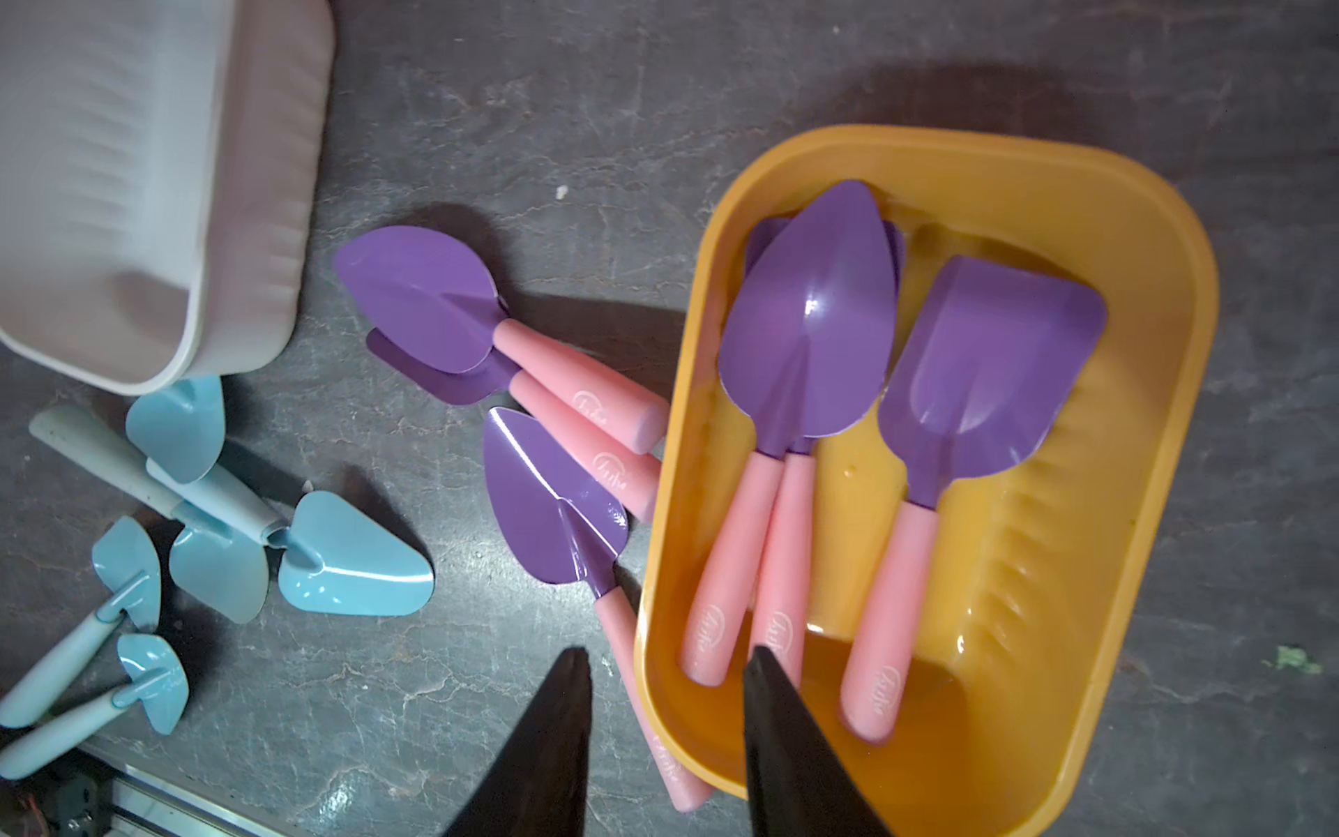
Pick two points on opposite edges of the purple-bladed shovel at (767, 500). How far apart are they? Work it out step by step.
Actual size: about 20.9 cm
Edge pixels: (722, 681), (847, 181)
Size in pixels = sqrt((847 - 722)^2 + (681 - 181)^2) = 515 px
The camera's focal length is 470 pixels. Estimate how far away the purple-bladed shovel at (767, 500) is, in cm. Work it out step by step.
Distance = focal length * actual size / size in pixels = 470 * 20.9 / 515 = 19.1 cm
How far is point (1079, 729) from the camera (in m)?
0.164
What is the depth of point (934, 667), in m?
0.231
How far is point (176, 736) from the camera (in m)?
0.352
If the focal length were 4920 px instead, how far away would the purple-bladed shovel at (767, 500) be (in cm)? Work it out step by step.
Distance = focal length * actual size / size in pixels = 4920 * 20.9 / 515 = 199.7 cm
